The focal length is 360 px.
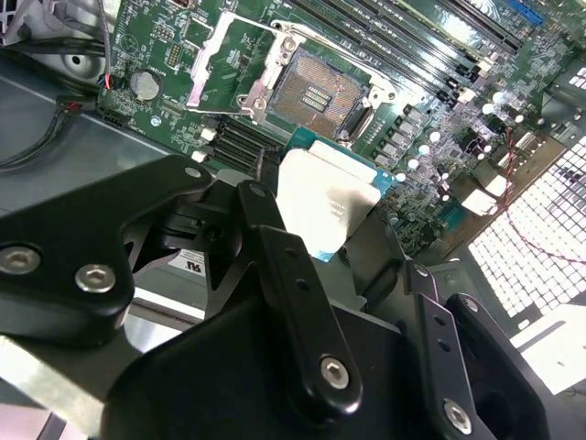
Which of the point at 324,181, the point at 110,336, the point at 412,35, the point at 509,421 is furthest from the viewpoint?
the point at 412,35

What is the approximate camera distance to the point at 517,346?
0.702 ft

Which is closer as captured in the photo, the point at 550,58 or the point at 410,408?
the point at 410,408

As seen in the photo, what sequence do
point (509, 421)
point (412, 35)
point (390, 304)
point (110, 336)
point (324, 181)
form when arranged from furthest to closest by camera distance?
point (412, 35) > point (324, 181) > point (390, 304) > point (509, 421) > point (110, 336)

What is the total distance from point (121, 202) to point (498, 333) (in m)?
0.107

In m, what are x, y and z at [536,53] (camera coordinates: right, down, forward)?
(0.167, -0.113, 0.246)

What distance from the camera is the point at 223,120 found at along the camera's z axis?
27.2 cm

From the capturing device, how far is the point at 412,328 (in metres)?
0.090

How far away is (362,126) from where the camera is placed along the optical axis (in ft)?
0.903

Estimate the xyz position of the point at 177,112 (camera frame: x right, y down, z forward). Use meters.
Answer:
(-0.087, -0.080, 0.274)

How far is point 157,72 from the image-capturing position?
0.257m

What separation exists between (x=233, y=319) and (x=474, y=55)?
0.254 metres

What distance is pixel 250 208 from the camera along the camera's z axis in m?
0.102

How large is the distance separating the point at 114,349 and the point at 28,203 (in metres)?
0.167

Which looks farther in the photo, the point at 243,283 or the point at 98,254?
the point at 243,283

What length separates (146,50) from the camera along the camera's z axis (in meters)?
0.249

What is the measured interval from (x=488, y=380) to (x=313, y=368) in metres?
0.061

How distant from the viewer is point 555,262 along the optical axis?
0.225 metres

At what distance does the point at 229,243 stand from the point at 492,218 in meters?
0.249

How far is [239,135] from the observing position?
0.281 metres

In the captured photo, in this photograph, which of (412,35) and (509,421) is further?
(412,35)

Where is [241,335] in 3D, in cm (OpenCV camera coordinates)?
(-1.0, 2.3, 7.0)

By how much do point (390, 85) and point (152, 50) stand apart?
0.169 m
